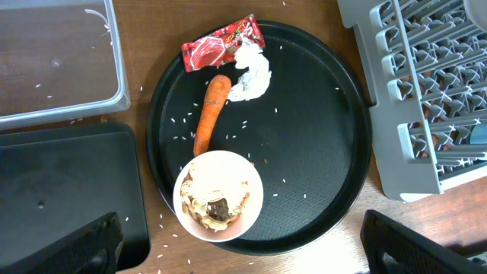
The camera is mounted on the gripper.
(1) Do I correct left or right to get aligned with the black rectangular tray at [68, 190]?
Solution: Relative to my fingers, the black rectangular tray at [68, 190] is on my left.
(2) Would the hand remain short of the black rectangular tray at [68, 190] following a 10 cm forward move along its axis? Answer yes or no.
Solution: yes
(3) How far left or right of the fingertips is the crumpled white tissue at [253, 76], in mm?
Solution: Seen from the wrist camera, the crumpled white tissue at [253, 76] is offset from the fingertips by 15 mm to the right.
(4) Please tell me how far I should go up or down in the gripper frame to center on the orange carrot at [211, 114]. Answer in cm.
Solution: The TCP, moving up or down in the gripper frame to center on the orange carrot at [211, 114], needs to go 5.6 cm down.
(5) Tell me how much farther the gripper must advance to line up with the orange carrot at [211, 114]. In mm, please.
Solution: The fingertips would come level with the orange carrot at [211, 114] after a forward move of 268 mm.
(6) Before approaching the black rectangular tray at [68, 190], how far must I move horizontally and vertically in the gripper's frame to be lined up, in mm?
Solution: To line the gripper up with the black rectangular tray at [68, 190] in its own frame, it should move 239 mm to the left and 140 mm down.
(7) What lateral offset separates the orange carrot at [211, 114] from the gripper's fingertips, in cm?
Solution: To be in line with the orange carrot at [211, 114], the fingertips should slide 4.8 cm to the left.
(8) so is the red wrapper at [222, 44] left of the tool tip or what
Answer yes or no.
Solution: yes
